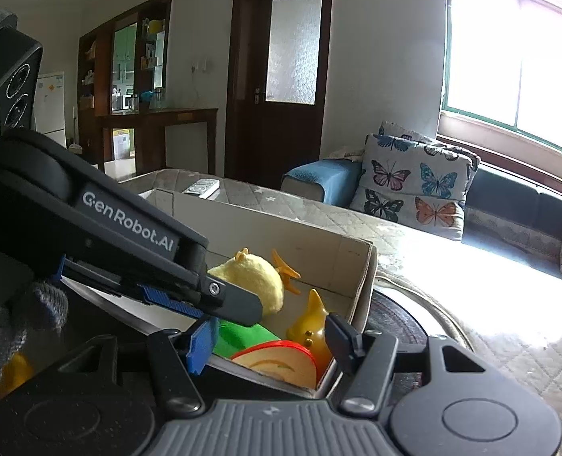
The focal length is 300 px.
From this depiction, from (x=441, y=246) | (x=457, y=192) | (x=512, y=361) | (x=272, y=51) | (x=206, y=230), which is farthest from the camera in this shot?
(x=272, y=51)

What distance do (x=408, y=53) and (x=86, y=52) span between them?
4.369 m

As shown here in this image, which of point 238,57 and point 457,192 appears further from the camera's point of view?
point 238,57

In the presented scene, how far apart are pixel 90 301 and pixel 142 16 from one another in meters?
3.712

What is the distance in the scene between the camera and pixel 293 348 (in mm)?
172

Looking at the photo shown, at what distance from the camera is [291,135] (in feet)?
7.805

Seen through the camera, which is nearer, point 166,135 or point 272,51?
point 272,51

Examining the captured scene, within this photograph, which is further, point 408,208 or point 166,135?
point 166,135

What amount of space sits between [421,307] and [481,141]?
2361 millimetres

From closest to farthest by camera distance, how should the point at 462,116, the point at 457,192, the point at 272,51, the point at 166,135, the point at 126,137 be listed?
the point at 457,192, the point at 462,116, the point at 272,51, the point at 166,135, the point at 126,137

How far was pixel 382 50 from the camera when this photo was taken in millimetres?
1651

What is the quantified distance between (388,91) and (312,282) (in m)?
1.848

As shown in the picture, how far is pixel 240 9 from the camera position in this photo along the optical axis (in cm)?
196.0

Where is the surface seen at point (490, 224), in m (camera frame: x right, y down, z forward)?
(1.265, -0.041, 1.469)

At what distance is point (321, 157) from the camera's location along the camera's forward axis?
2.120 meters

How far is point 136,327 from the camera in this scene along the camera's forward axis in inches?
6.02

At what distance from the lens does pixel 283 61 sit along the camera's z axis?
7.555ft

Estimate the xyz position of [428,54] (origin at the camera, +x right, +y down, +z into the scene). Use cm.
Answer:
(96.0, -114.1, 152.1)

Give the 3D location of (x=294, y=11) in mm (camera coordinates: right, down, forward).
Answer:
(133, -1872, 2056)

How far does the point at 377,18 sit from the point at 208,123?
1.636 meters

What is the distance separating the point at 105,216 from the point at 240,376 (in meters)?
0.098

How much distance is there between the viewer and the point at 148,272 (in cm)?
10.1

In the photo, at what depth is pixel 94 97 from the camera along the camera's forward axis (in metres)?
3.401
